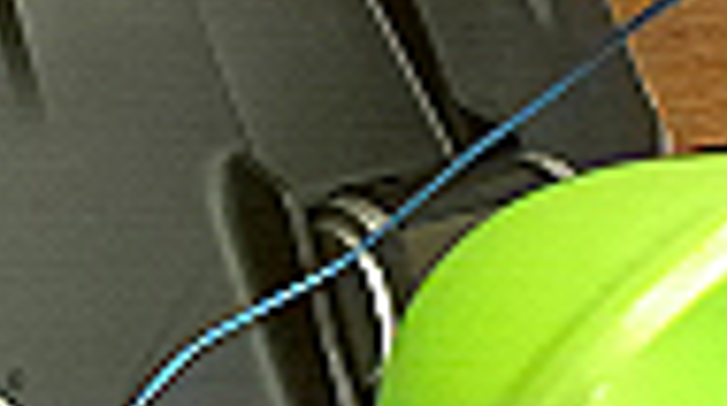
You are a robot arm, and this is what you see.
What distance is pixel [156, 72] from the camera at? ~45.8 centimeters.
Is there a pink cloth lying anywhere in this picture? No, there is no pink cloth in view.
Which has the larger depth value, pixel [95, 394] or pixel [110, 65]? Pixel [110, 65].
Does the lime-green bowl at pixel [661, 363] appear closer to the camera than pixel [600, 126] in this picture? Yes.
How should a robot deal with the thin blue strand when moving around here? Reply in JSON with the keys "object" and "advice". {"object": "thin blue strand", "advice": "Move slowly around it and avoid snagging or pulling it."}
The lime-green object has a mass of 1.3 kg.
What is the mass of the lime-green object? The lime-green object has a mass of 1.3 kg.
Pixel [271, 379] is how far from the camera? ~42.7 centimeters.
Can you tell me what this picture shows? A blurry close-up shows a thin blue strand crossing in front of dark grey, molded-looking parts, with a smooth lime-green rounded object at the lower right and a patch of brown at the upper right.
